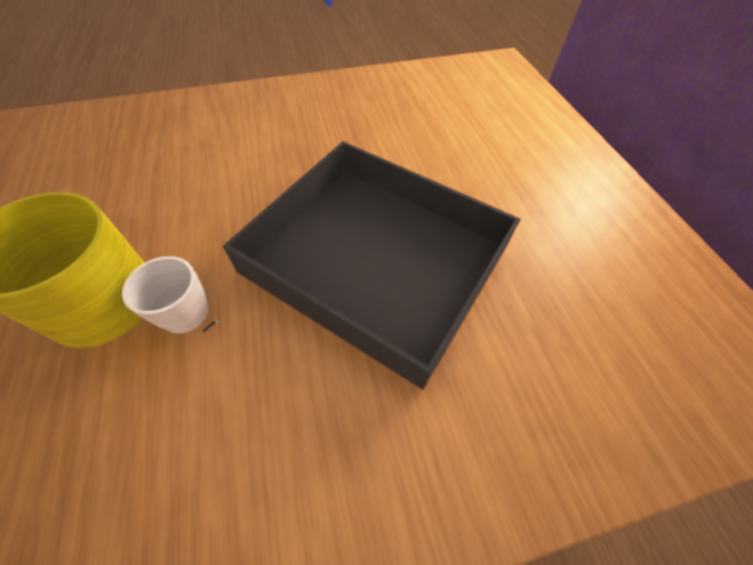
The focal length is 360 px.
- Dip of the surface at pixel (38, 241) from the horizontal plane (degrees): 89 degrees
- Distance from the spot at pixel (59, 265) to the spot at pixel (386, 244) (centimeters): 34.4 cm
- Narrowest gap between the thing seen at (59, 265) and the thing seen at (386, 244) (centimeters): 8.2 cm
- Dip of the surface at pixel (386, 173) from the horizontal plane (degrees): 90 degrees
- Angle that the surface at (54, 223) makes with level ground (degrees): 89 degrees
